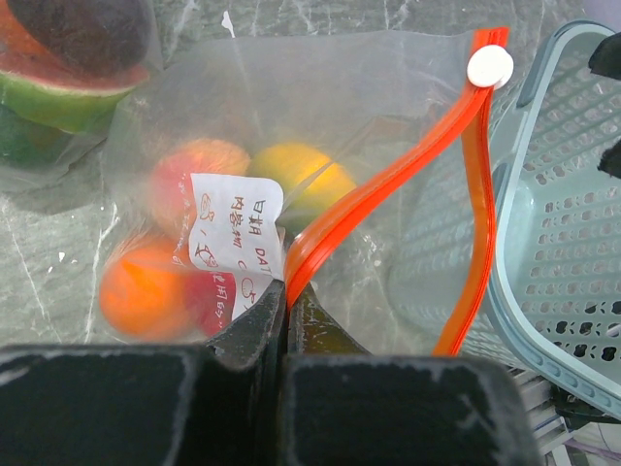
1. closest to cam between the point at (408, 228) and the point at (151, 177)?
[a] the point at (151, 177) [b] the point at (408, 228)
[a]
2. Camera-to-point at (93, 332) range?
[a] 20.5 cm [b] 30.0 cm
[b]
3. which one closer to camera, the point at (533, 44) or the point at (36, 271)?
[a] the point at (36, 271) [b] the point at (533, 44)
[a]
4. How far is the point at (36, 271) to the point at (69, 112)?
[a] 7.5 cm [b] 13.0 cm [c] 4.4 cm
[b]
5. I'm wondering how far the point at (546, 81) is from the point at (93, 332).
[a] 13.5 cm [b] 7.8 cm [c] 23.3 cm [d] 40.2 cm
[d]
